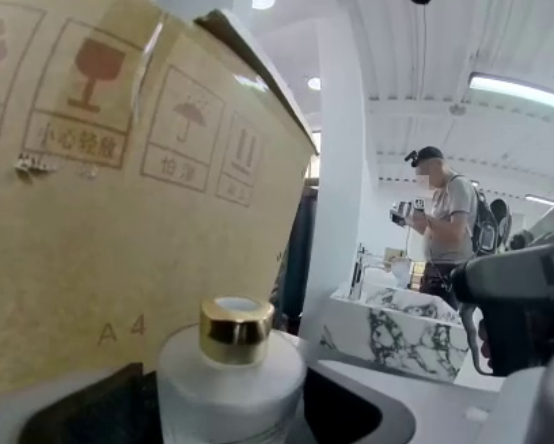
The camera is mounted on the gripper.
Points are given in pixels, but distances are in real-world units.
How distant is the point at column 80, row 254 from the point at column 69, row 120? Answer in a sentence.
From the point at column 69, row 120 to the point at column 80, row 254 it is 7.2 cm.
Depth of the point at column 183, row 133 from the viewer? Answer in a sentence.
The point at column 183, row 133 has a depth from the camera of 12.8 cm.
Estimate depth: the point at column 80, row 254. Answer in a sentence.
Relative to the camera, the point at column 80, row 254 sits at a depth of 7.9 cm.
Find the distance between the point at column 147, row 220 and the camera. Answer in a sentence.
From the viewpoint of this photo, the point at column 147, row 220 is 11.4 cm away.
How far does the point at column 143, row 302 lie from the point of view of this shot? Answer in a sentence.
The z-distance from the camera to the point at column 143, row 302 is 11.7 cm.
